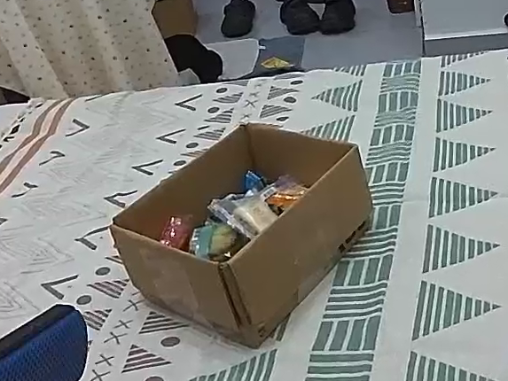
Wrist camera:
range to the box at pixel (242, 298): 50.9 cm.
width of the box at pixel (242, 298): 23.2 cm.
